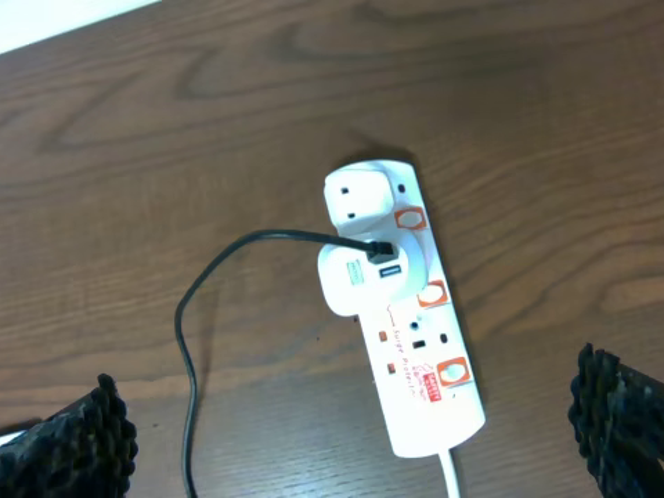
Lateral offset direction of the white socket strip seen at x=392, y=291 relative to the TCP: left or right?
right

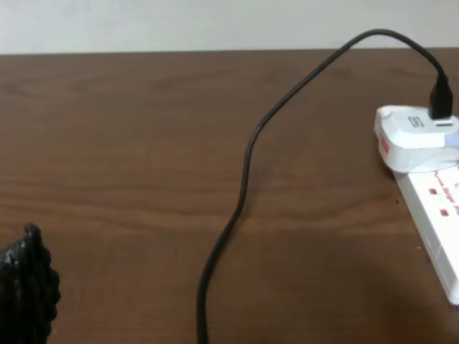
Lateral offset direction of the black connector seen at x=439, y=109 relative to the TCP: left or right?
right

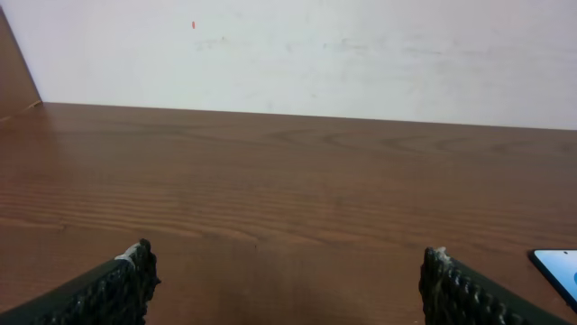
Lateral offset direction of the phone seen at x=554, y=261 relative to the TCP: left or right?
right

